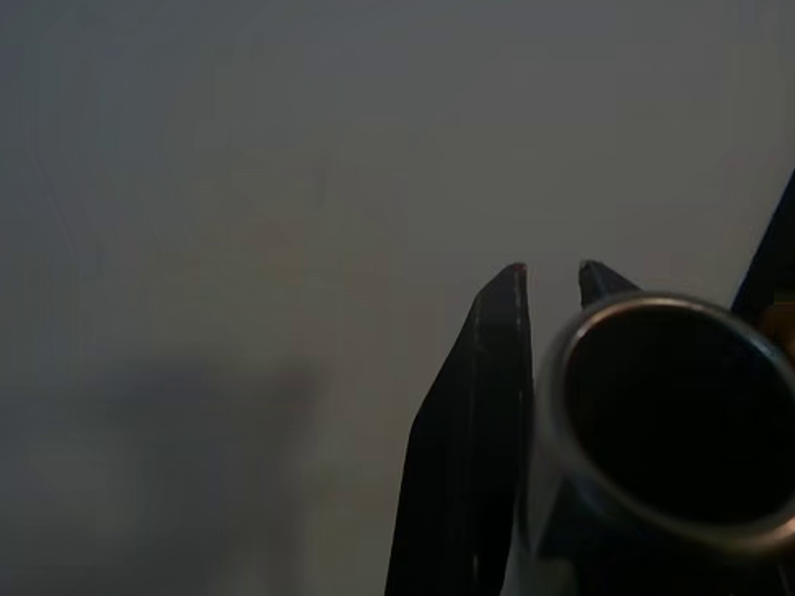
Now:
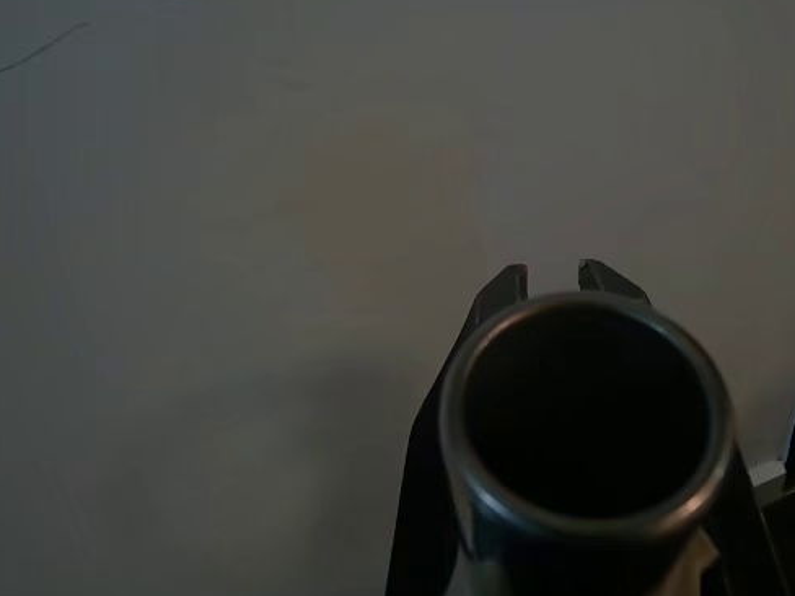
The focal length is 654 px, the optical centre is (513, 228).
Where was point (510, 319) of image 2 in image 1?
on the gripper
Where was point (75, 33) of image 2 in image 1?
out of view
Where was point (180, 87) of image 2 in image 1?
out of view
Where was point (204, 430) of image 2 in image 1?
out of view
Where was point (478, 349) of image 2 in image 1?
on the gripper
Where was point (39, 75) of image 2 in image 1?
out of view
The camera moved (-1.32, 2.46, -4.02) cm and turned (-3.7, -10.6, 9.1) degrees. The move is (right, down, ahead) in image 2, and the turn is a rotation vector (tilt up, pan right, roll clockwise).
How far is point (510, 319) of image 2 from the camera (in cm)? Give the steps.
Same point in image 1: it moves with the camera, so can't triangulate
Depth ≈ 6.5 cm
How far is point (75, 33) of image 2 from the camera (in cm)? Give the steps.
Same point in image 1: out of view, so can't triangulate
Depth ≈ 24.0 cm
